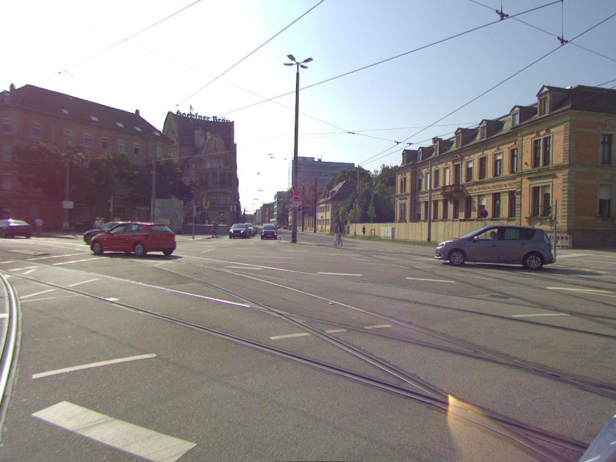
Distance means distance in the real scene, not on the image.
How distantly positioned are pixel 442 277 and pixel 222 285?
6159 millimetres

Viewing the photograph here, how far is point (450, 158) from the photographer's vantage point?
49.4 meters

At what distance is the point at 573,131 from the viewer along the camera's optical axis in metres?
29.9

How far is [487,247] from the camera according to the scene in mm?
14502

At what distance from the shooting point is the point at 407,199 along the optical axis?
2393 inches

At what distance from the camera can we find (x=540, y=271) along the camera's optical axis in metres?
13.8

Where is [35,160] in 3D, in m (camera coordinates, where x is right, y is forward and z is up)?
(-30.61, 43.86, 7.63)

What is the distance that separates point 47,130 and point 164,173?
52.0 ft

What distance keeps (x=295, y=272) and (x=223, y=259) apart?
470 cm

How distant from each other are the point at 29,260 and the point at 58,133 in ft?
166

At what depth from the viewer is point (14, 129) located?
50.8m

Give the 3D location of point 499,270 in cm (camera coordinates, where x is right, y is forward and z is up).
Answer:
(667, 1311, -131)

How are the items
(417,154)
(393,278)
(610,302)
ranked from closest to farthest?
(610,302)
(393,278)
(417,154)

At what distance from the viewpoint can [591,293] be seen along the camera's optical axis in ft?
27.9

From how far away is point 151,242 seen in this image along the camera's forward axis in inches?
631

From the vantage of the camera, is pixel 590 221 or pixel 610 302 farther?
pixel 590 221

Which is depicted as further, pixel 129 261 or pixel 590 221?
pixel 590 221

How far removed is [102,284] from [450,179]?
157 ft

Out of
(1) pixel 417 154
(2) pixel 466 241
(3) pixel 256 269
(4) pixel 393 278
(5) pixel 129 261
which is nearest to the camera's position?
(4) pixel 393 278

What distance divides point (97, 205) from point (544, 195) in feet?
176

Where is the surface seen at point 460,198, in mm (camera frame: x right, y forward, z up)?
(19137, 47164, 3927)

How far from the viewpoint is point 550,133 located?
32.3 meters

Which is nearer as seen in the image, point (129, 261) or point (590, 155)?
point (129, 261)
